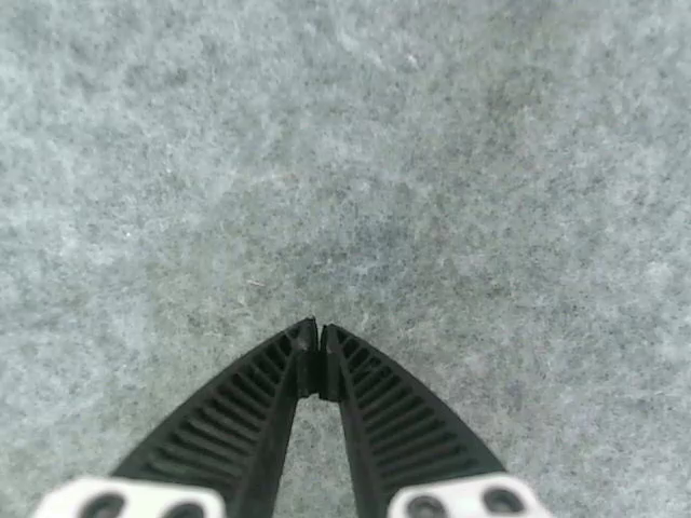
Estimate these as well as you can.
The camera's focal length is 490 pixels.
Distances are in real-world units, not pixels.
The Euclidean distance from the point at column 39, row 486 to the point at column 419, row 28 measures 161 millimeters.
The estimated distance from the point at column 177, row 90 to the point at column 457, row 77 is 77 millimeters.
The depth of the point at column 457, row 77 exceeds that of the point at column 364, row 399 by 39 millimeters.
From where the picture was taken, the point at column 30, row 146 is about 127 millimeters away.
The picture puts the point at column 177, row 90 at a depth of 131 millimeters.
